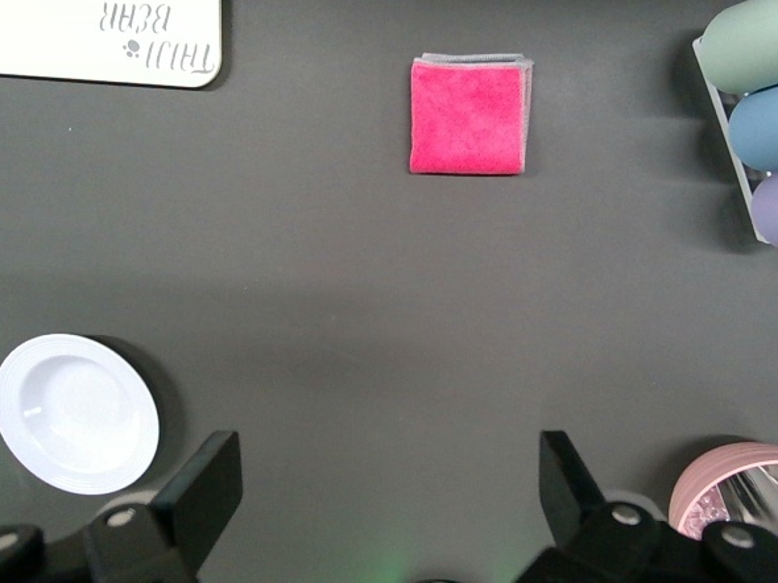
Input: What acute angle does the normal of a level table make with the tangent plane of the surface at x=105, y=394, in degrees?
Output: 87
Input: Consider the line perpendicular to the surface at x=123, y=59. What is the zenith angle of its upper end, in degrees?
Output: 0
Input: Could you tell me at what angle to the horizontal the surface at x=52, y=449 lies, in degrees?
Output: 26
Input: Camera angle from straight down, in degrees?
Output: 18
